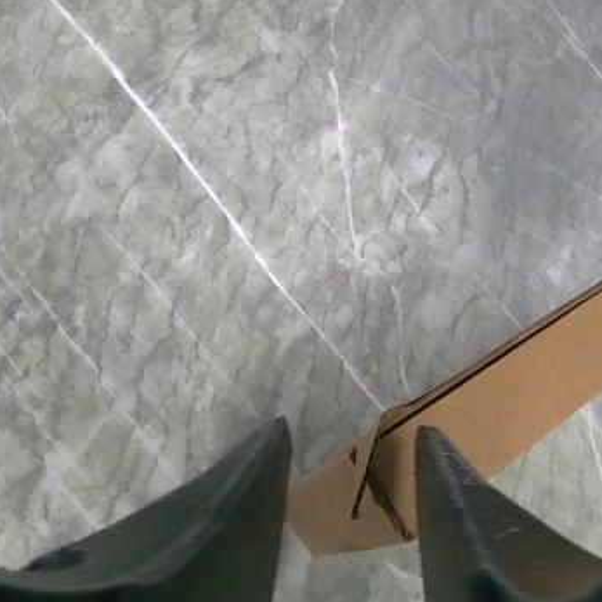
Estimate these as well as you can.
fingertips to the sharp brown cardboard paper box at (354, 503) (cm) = 3.3
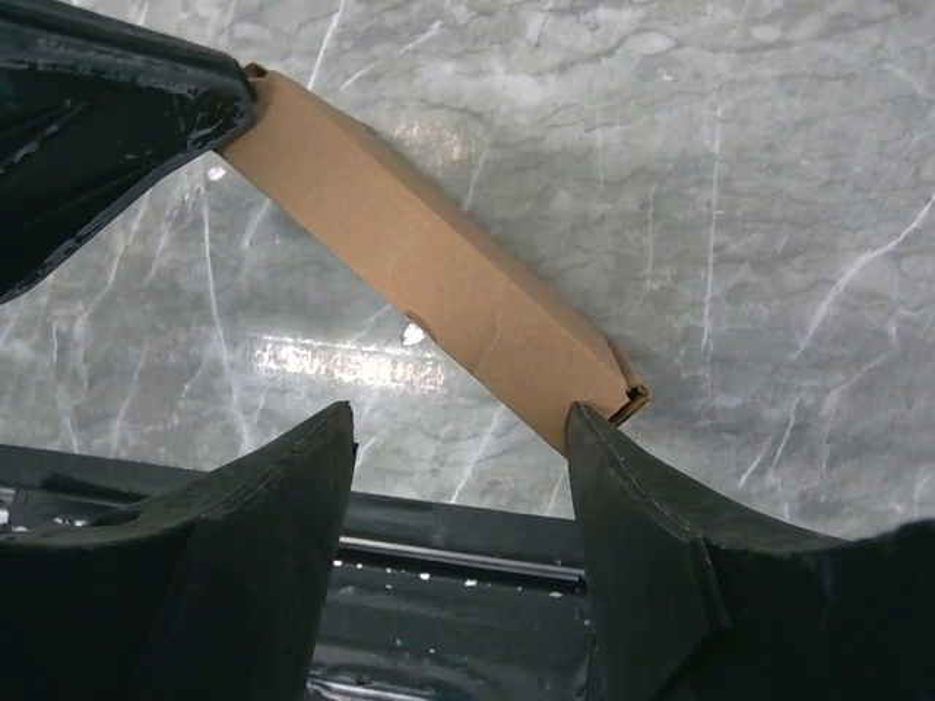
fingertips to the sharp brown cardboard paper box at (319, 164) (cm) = 7.4
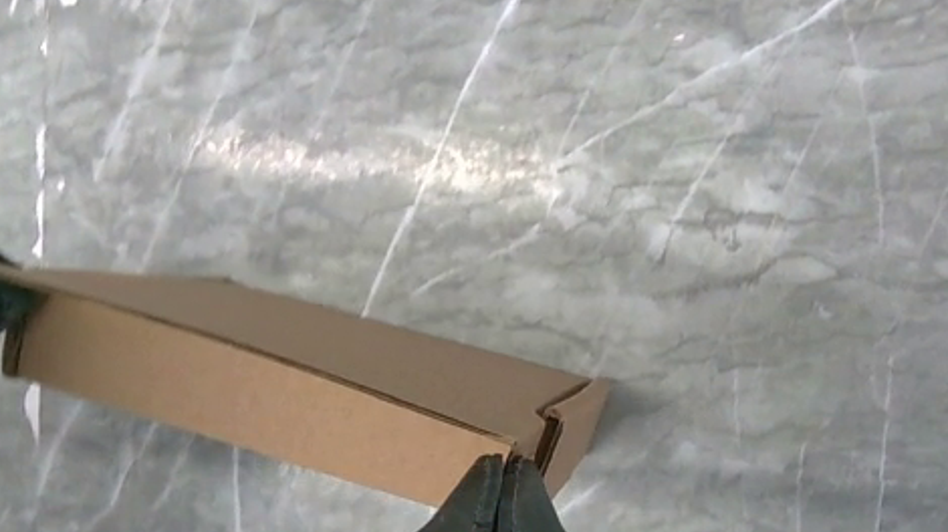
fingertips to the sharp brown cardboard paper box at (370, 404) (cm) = 3.4
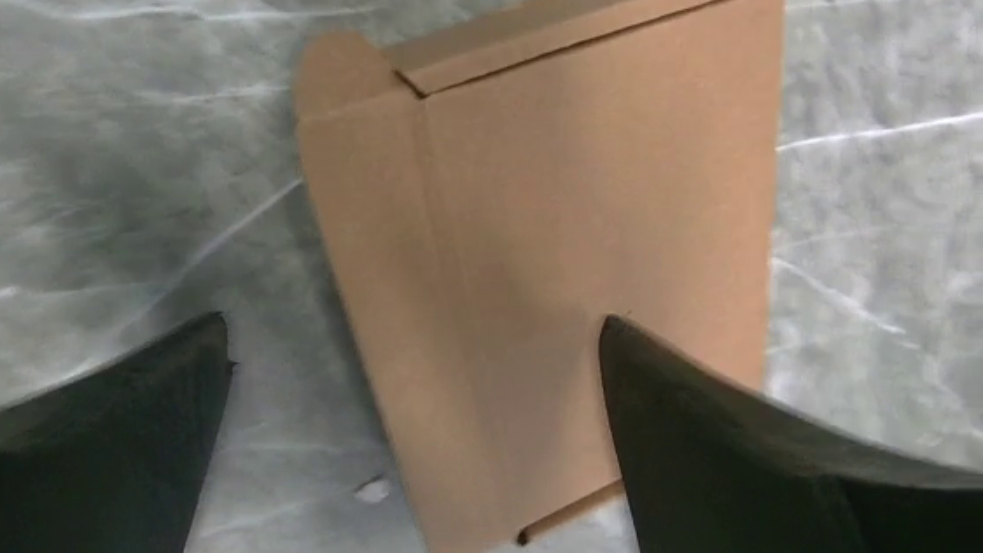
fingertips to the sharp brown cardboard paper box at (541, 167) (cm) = 4.5
